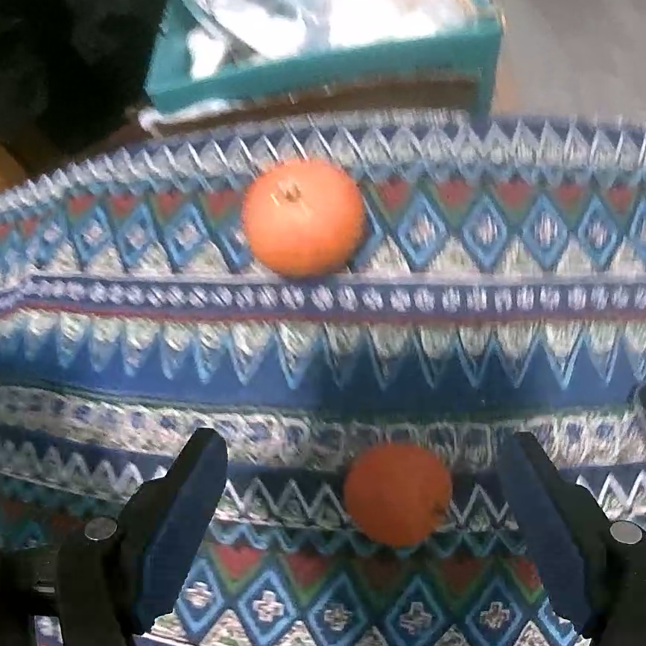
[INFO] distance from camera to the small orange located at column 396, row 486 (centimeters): 17.5
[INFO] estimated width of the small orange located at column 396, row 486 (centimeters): 4.4
